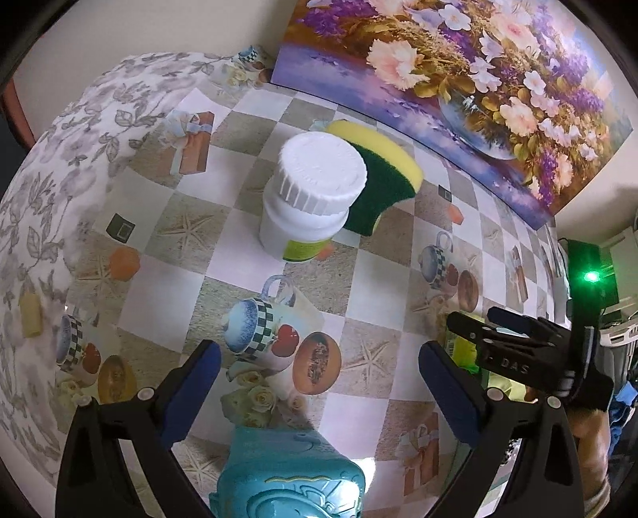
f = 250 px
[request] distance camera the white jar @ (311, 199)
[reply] The white jar @ (311, 199) sits about 11.9 cm away.
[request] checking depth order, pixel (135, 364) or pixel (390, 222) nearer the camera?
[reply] Looks like pixel (135, 364).
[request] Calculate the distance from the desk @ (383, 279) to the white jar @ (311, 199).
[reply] About 13.6 cm apart.
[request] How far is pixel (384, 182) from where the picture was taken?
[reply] About 15.5 cm from the camera.
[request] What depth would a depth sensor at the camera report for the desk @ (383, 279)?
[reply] About 23.0 cm.
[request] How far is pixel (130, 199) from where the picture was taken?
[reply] It's roughly 16.7 cm from the lens.
